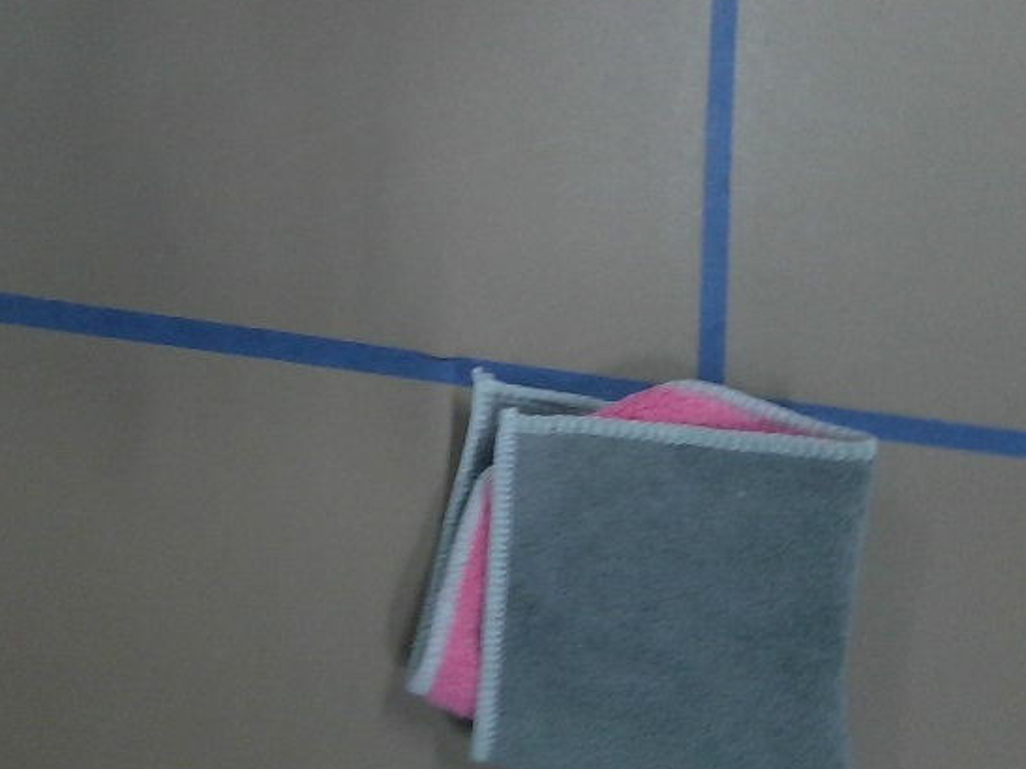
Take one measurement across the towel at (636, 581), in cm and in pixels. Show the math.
True size ≈ 13.8 cm
Endpoints: (435, 563), (850, 601)
Apparent size = √((850 - 435)² + (601 - 563)²) = 417 px
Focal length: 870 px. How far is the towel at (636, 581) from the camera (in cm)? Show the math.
Distance = focal length × true size / apparent size = 870 × 13.8 / 417 = 28.8 cm
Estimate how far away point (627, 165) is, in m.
0.322
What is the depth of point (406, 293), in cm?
30.6
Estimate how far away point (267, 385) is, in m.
0.296
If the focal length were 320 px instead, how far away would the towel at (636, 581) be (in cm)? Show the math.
Distance = focal length × true size / apparent size = 320 × 13.8 / 417 = 10.6 cm
